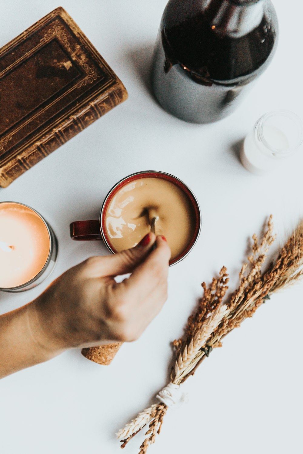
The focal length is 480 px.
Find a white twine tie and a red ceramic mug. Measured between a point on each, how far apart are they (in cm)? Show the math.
White twine tie: at (172, 396), depth ~ 45.5 cm
Red ceramic mug: at (99, 224), depth ~ 41.6 cm
Gap across the image ~ 17.4 cm
Depth gap = 45.5 - 41.6 = 3.9 cm
Straight-line distance = sqrt(gap across the image**2 + depth gap**2) = sqrt(17.4**2 + 3.9**2) = 17.8 cm
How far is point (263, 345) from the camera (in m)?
0.485
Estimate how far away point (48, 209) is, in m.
0.475
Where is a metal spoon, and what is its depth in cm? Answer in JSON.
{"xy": [153, 229], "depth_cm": 42.8}
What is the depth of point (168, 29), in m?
0.391
